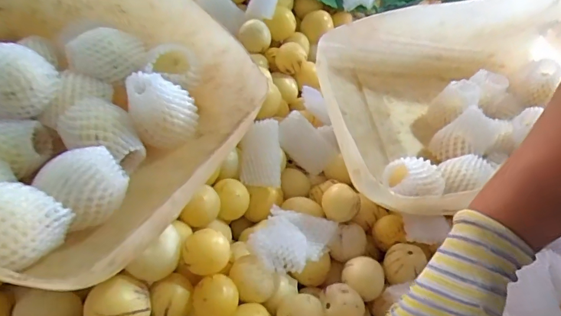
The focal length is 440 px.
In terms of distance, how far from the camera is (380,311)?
0.484m

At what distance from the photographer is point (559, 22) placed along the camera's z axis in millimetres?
656

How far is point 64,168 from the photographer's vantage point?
359mm

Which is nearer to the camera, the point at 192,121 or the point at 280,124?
the point at 192,121

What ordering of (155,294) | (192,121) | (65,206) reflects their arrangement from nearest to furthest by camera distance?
(65,206) < (155,294) < (192,121)

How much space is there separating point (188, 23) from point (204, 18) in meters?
0.029

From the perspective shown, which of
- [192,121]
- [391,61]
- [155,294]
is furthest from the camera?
[391,61]

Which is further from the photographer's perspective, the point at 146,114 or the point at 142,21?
the point at 142,21

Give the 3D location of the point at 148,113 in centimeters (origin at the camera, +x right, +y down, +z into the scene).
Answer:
(-12.6, -4.3, 42.1)

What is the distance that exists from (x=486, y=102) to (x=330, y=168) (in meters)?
0.252

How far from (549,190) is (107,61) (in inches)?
16.21

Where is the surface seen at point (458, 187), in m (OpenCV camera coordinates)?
(0.209, 0.034, 0.519)

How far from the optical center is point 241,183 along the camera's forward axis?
53.4 cm

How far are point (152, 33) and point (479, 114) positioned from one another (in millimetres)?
427

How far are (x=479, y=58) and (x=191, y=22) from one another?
1.559 feet

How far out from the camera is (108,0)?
0.542 metres

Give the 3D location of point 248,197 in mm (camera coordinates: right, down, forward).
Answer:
(-38, 47, 528)

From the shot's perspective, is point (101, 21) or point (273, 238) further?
point (101, 21)

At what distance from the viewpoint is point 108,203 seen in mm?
367

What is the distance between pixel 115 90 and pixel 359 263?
1.075 ft

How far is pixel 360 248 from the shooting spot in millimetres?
521

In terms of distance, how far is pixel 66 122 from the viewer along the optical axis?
16.09 inches

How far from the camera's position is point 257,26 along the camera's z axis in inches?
26.41
